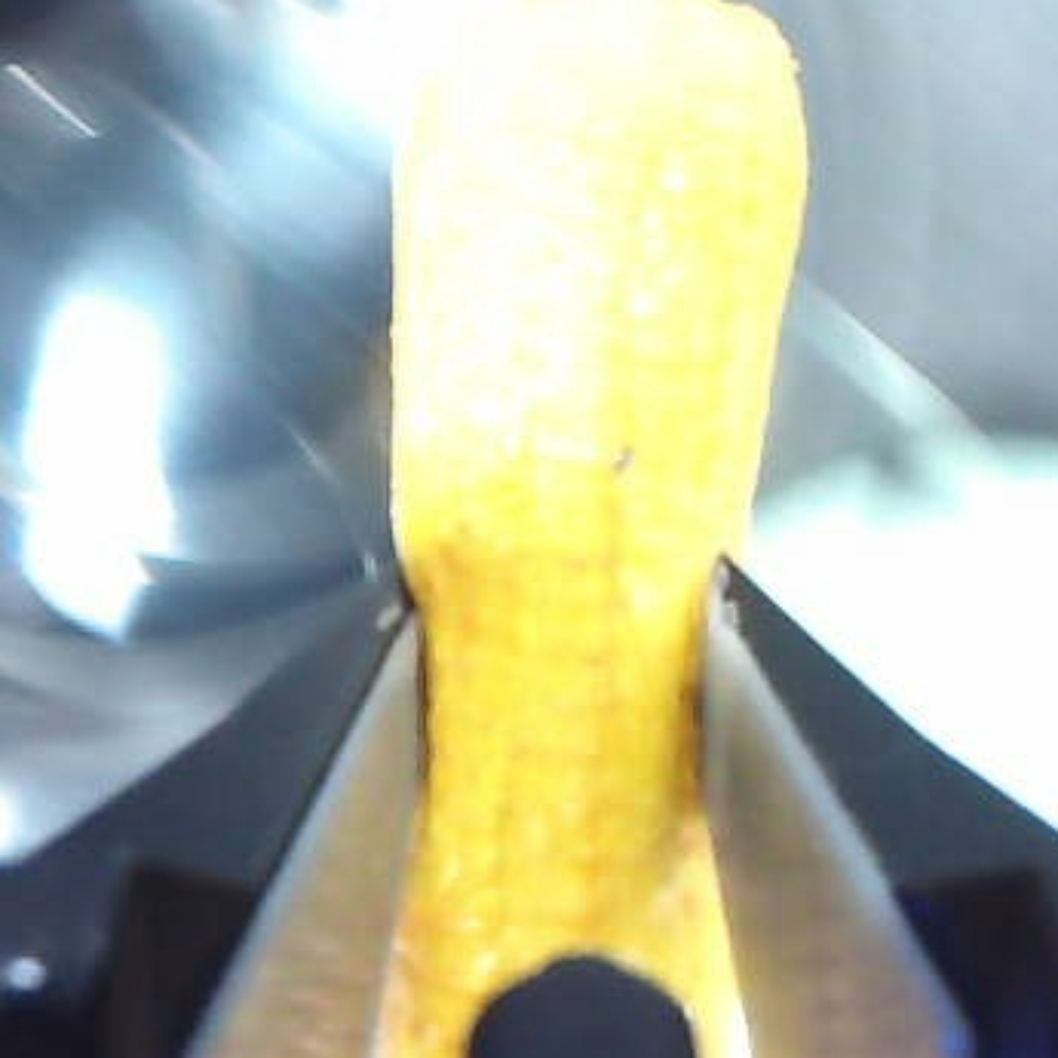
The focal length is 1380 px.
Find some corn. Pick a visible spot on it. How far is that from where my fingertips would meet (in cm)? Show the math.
Where the fingertips would meet: at (559, 600), depth ≈ 13.4 cm
Corn: at (602, 176), depth ≈ 11.8 cm
Forward = object depth - fingertip depth = 11.8 - 13.4 = -1.6 cm
Right of the fingertips ≈ 0.4 cm
Down from the fingertips ≈ -3.9 cm
Distance = sqrt(forward^2 + right^2 + down^2) = sqrt((-1.6)^2 + 0.4^2 + (-3.9)^2) = 4.2 cm
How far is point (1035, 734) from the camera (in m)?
0.339
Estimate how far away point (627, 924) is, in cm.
11.6
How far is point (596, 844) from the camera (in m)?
0.116
